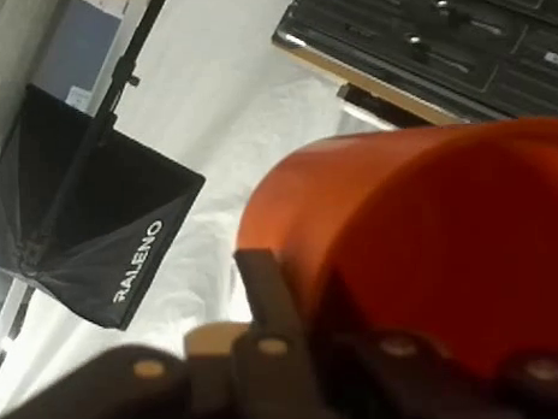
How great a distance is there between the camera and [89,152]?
141.8 cm

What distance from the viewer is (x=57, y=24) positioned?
155.70 inches

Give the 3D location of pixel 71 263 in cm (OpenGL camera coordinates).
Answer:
(-34.7, -9.0, -144.5)

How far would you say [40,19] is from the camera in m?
4.026

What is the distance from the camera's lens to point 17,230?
1.436 m

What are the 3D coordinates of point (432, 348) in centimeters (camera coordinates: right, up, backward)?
(2.1, -2.0, -13.4)

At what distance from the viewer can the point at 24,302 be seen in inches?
80.04

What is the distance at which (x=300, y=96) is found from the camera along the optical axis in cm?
204.9

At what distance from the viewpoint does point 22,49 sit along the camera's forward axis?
4.095 m

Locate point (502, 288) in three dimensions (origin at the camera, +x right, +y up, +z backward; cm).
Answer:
(4.7, -1.7, -20.4)

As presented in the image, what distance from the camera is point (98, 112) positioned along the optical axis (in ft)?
4.484

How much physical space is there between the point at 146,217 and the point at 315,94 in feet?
2.327

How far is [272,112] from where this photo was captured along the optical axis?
81.23 inches

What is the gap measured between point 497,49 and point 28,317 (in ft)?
4.281
